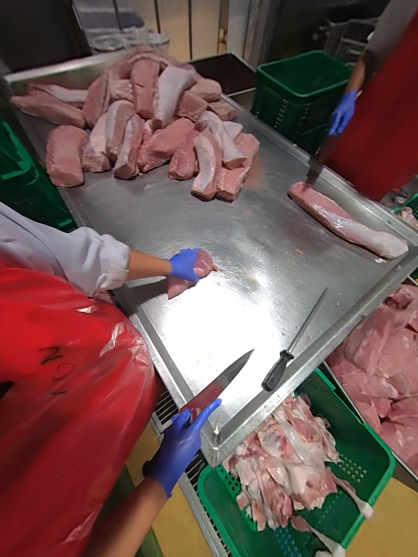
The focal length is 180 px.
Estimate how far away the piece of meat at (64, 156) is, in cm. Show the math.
Edge pixels: (69, 125), (63, 187)
Actual size ≈ 29.1 cm
Size in the image = √((69 − 63)² + (187 − 125)²) = 62 px
Distance = focal length × actual size ÷ size in the image = 180 × 29.1 ÷ 62 = 84.5 cm
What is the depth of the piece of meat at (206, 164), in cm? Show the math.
Edge pixels: (208, 129), (203, 200)
Actual size ≈ 32.4 cm
Size in the image = √((208 − 203)² + (200 − 129)²) = 71 px
Distance = focal length × actual size ÷ size in the image = 180 × 32.4 ÷ 71 = 82.1 cm
